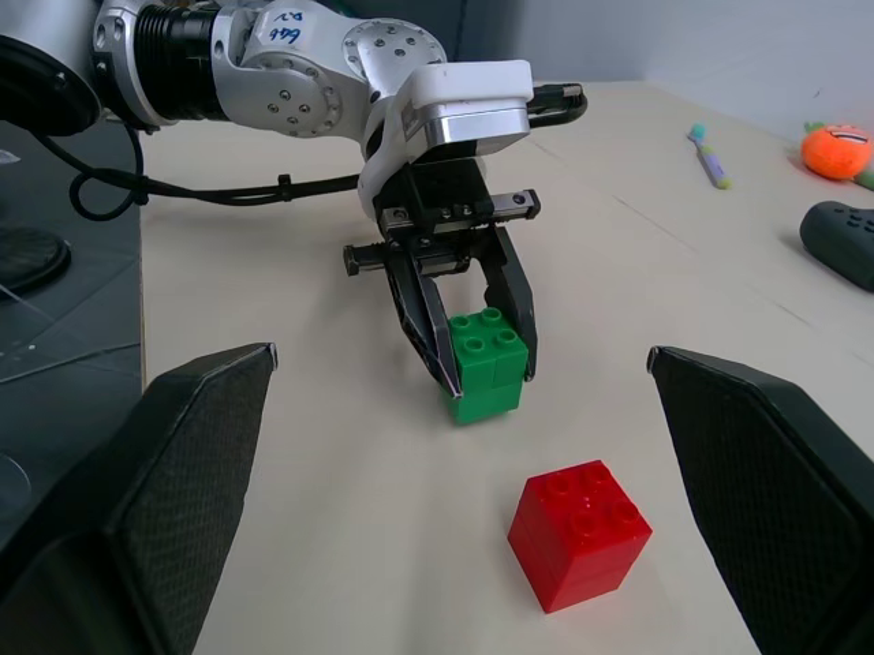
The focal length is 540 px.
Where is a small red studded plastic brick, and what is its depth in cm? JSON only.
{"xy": [578, 532], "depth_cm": 17.3}
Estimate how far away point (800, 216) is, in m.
0.516
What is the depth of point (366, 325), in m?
0.304
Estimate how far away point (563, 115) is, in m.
0.251
